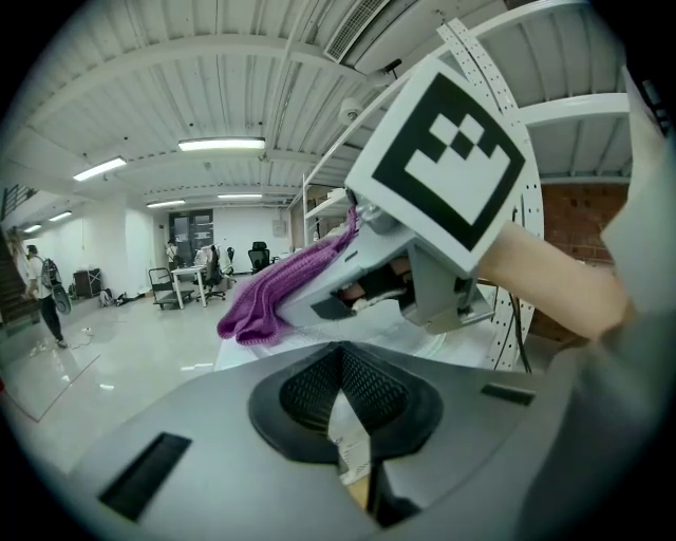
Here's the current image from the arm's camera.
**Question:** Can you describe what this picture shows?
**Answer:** A fisheye view of a large white room shows a gripper in front, another gripper with a black-and-white marker holding a purple cloth, a person's bare arm, and desks and chairs in the background.

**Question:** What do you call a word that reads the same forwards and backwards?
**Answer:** It is called a palindrome.

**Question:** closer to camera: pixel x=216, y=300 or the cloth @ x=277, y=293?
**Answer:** The cloth @ x=277, y=293.

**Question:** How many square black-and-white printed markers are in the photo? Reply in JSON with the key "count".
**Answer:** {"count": 1}

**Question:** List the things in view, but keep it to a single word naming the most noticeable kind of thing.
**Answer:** Gripper

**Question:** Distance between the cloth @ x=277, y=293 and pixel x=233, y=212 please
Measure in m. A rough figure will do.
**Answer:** 5.9m.

